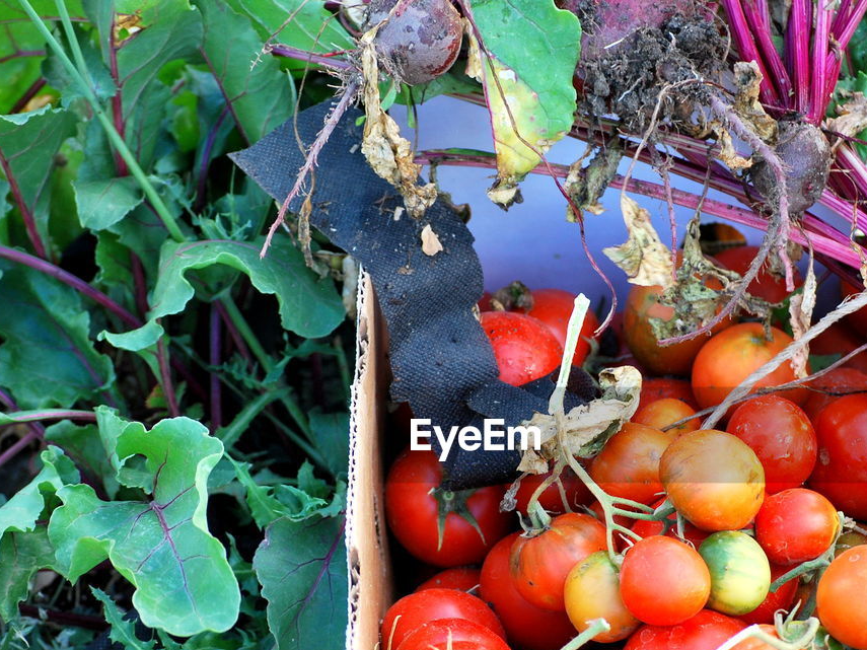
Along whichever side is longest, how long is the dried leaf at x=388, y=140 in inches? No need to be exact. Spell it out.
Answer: three inches
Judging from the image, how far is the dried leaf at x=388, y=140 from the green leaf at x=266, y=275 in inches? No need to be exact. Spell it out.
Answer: four inches
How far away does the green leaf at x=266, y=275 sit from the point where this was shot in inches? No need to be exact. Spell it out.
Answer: twenty-six inches
